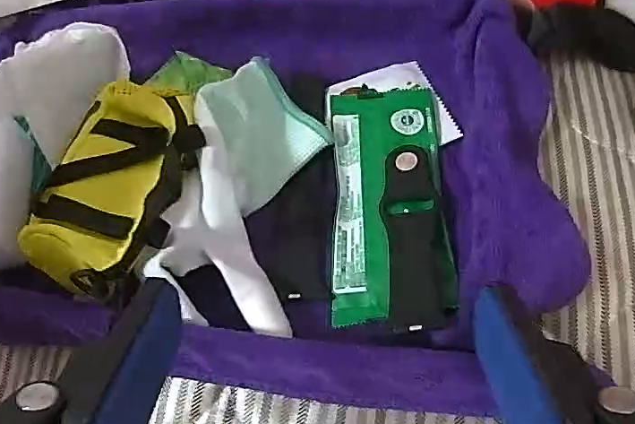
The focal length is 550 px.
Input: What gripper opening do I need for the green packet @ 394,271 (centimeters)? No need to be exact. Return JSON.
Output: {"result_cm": 5}
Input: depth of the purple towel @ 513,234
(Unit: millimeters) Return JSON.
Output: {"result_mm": 207}
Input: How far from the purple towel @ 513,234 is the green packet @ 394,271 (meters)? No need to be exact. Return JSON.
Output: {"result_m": 0.05}
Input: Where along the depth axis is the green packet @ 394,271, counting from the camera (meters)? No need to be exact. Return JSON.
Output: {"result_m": 0.23}
